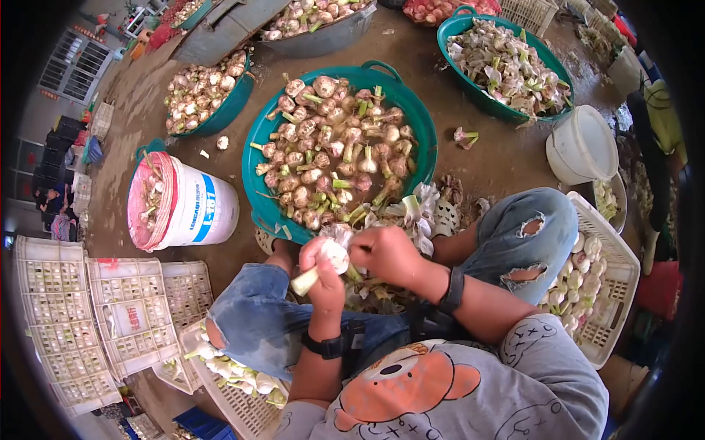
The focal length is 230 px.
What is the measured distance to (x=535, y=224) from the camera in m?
0.255

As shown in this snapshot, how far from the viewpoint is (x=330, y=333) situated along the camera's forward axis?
318mm

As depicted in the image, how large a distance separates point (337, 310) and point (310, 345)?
80 mm

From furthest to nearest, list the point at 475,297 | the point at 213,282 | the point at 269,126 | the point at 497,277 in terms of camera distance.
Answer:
1. the point at 213,282
2. the point at 269,126
3. the point at 497,277
4. the point at 475,297

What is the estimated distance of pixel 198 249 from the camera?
0.845 metres

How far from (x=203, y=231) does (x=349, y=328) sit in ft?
1.931

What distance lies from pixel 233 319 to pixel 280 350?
100 mm

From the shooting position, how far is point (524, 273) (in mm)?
269

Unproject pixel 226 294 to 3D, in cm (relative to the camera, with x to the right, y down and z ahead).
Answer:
(-24.9, 14.6, 39.5)

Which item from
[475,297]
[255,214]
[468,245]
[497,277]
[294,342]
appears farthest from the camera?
[255,214]

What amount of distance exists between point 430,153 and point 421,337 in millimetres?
424

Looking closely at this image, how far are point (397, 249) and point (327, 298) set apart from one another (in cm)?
11.9

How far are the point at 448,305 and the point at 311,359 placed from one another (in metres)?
0.228

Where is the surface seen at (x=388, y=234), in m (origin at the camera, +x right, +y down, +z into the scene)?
(0.052, 0.015, 0.294)

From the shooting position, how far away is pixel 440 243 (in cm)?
53.5

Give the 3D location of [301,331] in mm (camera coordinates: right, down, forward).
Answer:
(-87, 199, 375)

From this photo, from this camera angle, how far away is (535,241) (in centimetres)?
26.0

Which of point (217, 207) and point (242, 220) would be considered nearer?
point (217, 207)

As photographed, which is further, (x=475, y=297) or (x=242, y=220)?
(x=242, y=220)

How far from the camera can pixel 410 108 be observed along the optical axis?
1.858 ft

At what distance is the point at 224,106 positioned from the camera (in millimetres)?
697

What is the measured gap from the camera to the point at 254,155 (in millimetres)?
637
